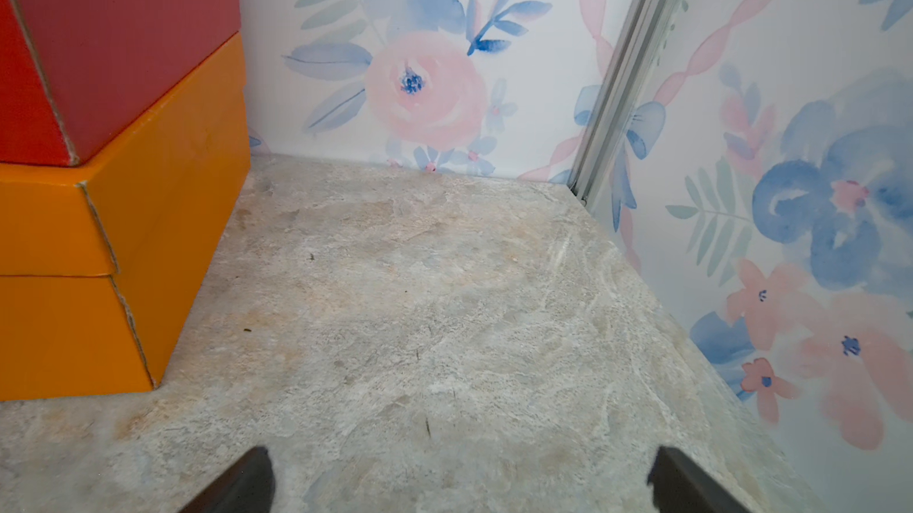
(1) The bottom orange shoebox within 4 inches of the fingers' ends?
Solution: No
